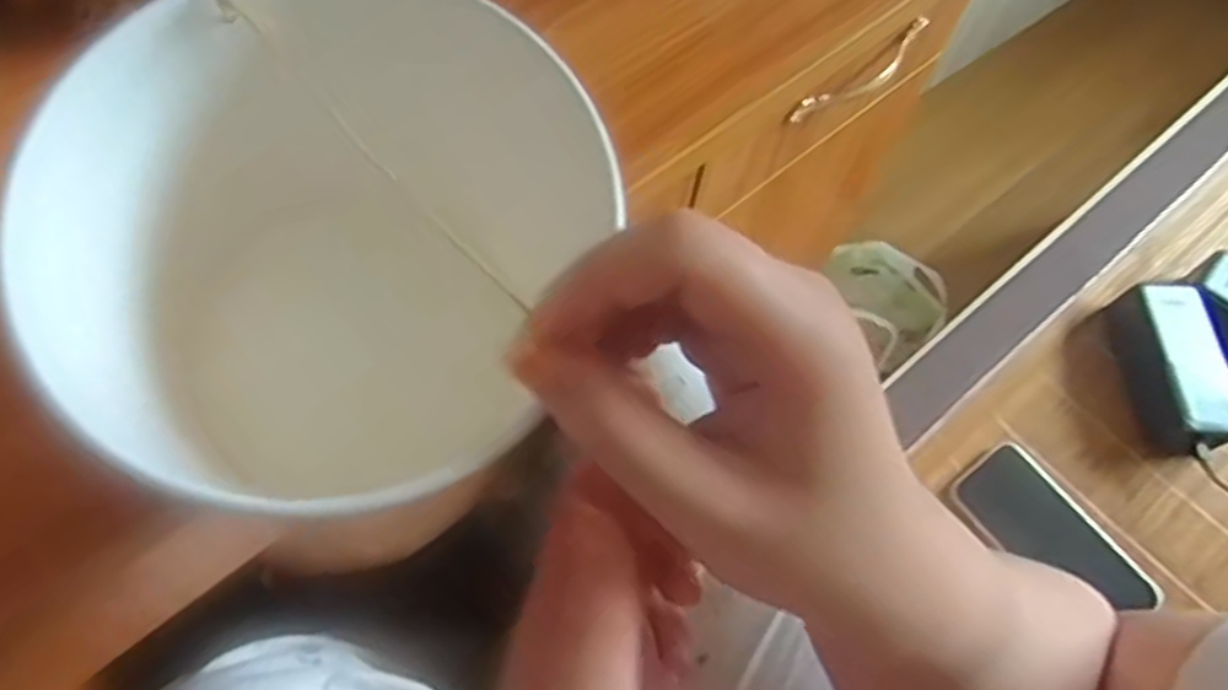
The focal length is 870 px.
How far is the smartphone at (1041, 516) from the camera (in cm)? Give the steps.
Edges: (988, 452), (1147, 610)
True size across the line of sight ~ 16.9 cm
Size in the image = sqrt((1147 - 988)**2 + (610 - 452)**2) = 224 px
Depth = focal length * true size / size in the image = 870 * 16.9 / 224 = 65.6 cm
